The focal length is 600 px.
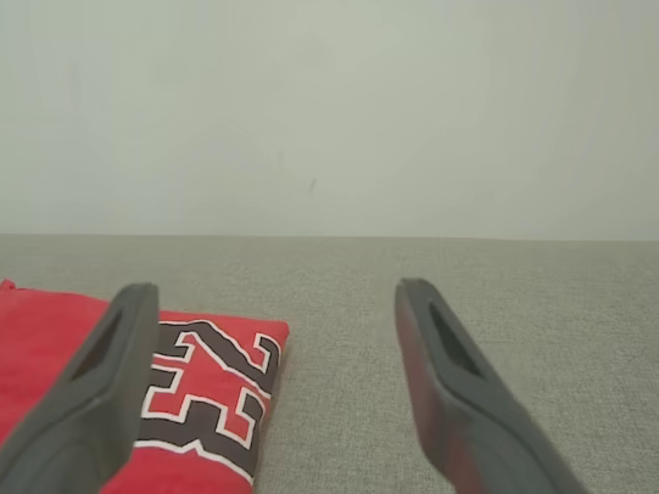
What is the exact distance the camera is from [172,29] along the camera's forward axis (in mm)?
644

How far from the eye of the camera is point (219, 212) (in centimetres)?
71.3

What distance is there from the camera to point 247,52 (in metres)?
0.640

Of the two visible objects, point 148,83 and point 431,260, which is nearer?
point 431,260

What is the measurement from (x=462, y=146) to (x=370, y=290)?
11.19 inches

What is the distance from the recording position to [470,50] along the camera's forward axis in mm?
605

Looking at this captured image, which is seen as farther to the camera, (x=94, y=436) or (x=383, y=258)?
(x=383, y=258)

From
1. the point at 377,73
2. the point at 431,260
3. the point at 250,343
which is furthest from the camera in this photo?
the point at 377,73

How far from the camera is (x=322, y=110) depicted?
2.132 feet

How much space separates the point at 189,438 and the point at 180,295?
0.621ft

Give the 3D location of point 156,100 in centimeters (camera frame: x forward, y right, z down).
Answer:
(67.6, -19.6, -16.6)

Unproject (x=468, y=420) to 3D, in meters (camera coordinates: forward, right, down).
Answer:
(0.080, 0.018, 0.023)

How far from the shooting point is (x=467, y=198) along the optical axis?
0.659 m

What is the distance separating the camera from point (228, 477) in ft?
0.772

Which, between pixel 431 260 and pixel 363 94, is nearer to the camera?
pixel 431 260

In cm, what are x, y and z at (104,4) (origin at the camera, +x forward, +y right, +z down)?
(64.7, -24.4, -26.2)

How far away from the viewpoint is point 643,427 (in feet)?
0.933

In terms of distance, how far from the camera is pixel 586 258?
0.462 m

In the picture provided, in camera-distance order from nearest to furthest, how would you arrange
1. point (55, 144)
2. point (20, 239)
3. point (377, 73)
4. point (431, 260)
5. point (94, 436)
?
point (94, 436)
point (431, 260)
point (20, 239)
point (377, 73)
point (55, 144)

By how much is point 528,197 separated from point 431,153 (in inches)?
4.39

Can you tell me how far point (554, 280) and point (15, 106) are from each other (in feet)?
2.077

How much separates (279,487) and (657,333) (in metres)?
0.242

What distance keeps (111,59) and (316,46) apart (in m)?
0.232
